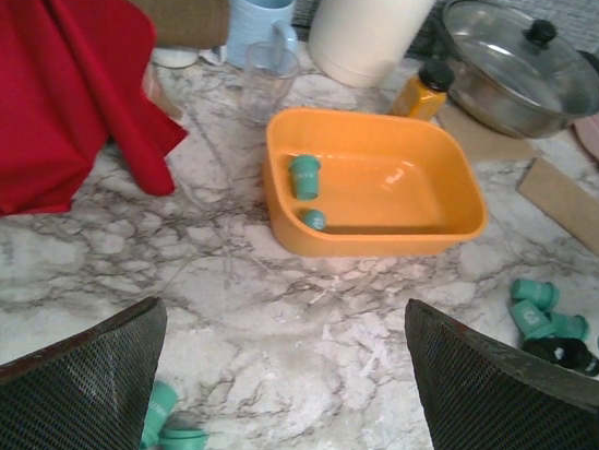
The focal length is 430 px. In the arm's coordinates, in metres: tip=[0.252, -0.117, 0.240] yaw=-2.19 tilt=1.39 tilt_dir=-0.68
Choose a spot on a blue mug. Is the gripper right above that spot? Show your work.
Blue mug: pixel (260, 14)
Where the gripper would land: (196, 411)
Offset right in the image ≈ 0.021 m
Offset up in the image ≈ 0.417 m
Image right, in the arm's axes = (cos(yaw), sin(yaw)) = (cos(-2.19), sin(-2.19)) = (-0.580, -0.814)
Image up, in the arm's axes = (-sin(yaw), cos(yaw)) = (0.814, -0.580)
Move = offset right × image right + offset up × image up = 0.021 × (-0.580, -0.814) + 0.417 × (0.814, -0.580) = (0.327, -0.259) m
Target = tip + move = (0.252, -0.117) + (0.327, -0.259) = (0.579, -0.376) m
Distance to move = √(0.327² + (-0.259)²) = 0.417 m
Lined up (within 0.02 m)? 0.417 ≥ 0.02, so no
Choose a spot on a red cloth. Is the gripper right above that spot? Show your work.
Red cloth: pixel (42, 69)
Where the gripper would land: (196, 411)
Offset right in the image ≈ -0.154 m
Offset up in the image ≈ 0.228 m
Image right, in the arm's axes = (cos(yaw), sin(yaw)) = (cos(-2.19), sin(-2.19)) = (-0.580, -0.814)
Image up, in the arm's axes = (-sin(yaw), cos(yaw)) = (0.814, -0.580)
Move = offset right × image right + offset up × image up = -0.154 × (-0.580, -0.814) + 0.228 × (0.814, -0.580) = (0.275, -0.007) m
Target = tip + move = (0.252, -0.117) + (0.275, -0.007) = (0.527, -0.124) m
Distance to move = √(0.275² + (-0.007)²) = 0.275 m
Lined up (within 0.02 m)? 0.275 ≥ 0.02, so no
